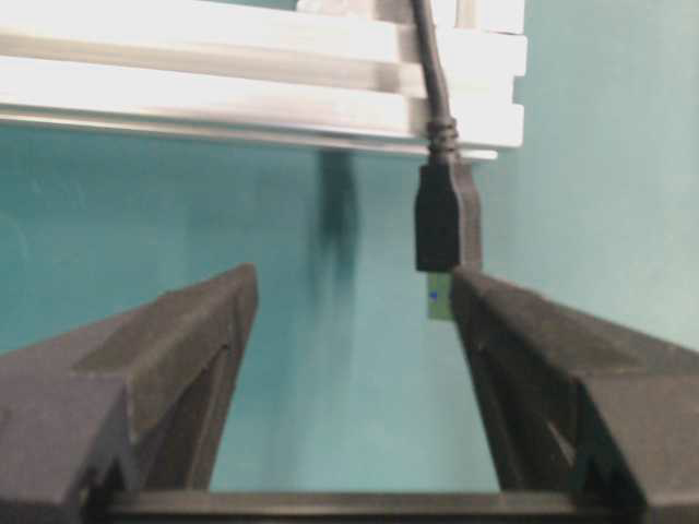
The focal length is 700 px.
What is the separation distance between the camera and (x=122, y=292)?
195 mm

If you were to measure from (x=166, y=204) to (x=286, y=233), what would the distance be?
0.04m

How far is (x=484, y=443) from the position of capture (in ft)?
0.68

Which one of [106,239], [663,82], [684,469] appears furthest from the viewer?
[663,82]

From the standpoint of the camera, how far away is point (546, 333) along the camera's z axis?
0.10 meters

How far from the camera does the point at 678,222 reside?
0.21 meters

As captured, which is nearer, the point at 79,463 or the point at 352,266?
the point at 79,463

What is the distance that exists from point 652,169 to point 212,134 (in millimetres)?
134

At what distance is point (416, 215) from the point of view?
6.82 inches

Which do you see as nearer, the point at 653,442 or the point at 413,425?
the point at 653,442

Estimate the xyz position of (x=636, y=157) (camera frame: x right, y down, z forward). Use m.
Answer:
(0.092, -0.031, 0.214)

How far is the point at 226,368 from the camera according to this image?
0.438 feet

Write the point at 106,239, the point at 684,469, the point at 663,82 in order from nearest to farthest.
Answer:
the point at 684,469 < the point at 106,239 < the point at 663,82

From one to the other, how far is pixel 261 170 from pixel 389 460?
3.63 inches

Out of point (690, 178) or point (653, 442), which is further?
point (690, 178)

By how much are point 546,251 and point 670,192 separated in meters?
0.04

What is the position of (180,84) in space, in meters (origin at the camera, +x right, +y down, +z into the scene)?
(-0.039, -0.043, 0.171)

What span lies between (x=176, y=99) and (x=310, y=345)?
78mm

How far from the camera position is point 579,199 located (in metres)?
0.21

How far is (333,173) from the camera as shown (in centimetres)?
20.3

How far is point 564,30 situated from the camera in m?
0.21

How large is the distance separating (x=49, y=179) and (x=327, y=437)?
0.351 ft

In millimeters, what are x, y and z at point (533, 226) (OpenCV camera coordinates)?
(59, -9, 209)
